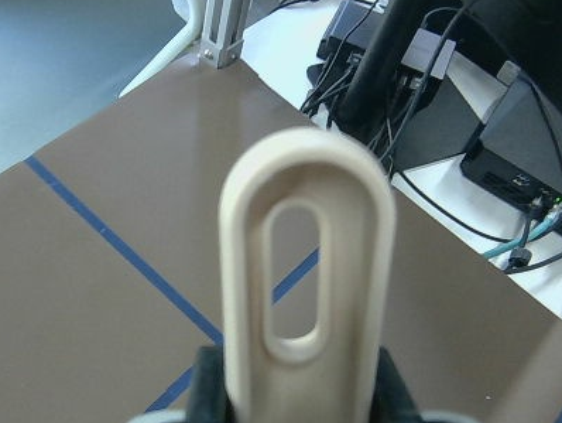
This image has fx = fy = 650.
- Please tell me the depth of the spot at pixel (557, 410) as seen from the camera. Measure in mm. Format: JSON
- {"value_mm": 568}
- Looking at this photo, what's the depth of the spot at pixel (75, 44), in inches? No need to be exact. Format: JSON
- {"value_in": 73}
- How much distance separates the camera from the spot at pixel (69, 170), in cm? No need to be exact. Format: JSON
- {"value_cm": 61}
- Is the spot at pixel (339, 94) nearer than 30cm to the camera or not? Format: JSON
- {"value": false}
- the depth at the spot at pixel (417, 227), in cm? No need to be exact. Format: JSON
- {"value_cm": 67}
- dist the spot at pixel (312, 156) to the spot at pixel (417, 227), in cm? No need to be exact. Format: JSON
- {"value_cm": 57}
